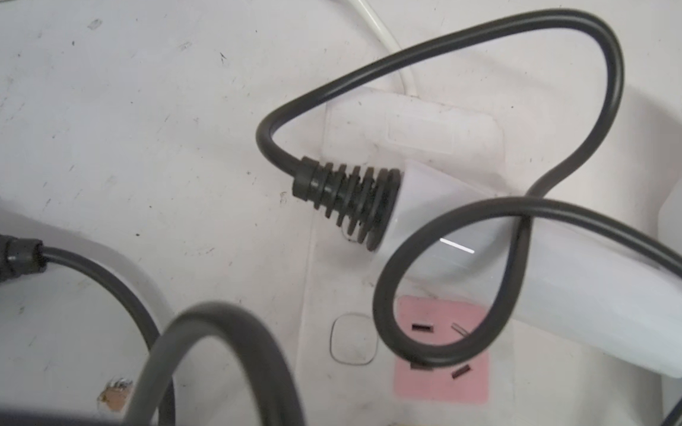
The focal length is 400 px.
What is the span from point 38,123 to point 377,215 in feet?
0.507

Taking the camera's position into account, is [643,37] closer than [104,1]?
No

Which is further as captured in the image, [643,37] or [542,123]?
[643,37]

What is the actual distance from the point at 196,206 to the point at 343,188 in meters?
0.081

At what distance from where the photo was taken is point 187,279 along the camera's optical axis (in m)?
0.161

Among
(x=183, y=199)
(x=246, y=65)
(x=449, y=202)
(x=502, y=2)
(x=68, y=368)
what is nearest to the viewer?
(x=449, y=202)

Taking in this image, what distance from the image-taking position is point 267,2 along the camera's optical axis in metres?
0.236

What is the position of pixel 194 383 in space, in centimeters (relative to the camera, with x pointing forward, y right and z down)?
(14.4, -5.3, 5.9)

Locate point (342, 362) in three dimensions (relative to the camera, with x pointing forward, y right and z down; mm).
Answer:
(130, 1, 48)

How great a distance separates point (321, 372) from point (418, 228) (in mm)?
56

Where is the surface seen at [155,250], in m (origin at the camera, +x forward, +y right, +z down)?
(0.165, -0.072, 0.016)

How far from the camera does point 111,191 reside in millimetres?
175

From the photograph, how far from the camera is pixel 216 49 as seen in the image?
0.217 meters

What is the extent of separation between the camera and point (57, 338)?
0.482 ft

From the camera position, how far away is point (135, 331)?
151 mm

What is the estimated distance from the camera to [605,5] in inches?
11.51

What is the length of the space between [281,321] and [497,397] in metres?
0.086

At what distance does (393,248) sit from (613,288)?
2.86 inches

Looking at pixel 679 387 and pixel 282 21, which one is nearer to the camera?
pixel 679 387

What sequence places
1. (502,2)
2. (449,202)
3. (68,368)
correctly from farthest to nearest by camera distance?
(502,2) > (68,368) > (449,202)

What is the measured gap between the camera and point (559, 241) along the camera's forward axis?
0.122 metres

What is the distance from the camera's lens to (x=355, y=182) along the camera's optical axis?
0.123 meters

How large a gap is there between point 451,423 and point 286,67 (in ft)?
0.573
